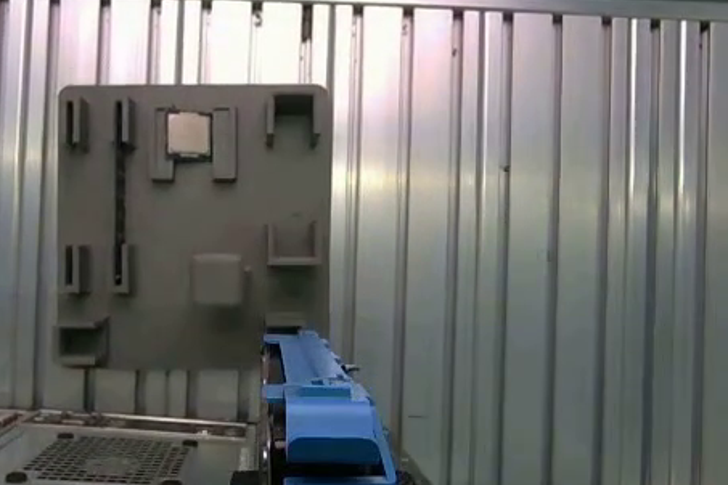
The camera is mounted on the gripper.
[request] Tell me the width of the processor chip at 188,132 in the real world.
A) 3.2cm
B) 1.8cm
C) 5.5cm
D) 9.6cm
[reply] A
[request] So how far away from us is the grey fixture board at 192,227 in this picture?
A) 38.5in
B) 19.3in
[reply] B
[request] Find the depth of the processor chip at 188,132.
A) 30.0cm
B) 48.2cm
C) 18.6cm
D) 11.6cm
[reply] B
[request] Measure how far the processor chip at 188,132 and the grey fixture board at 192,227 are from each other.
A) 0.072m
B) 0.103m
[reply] A
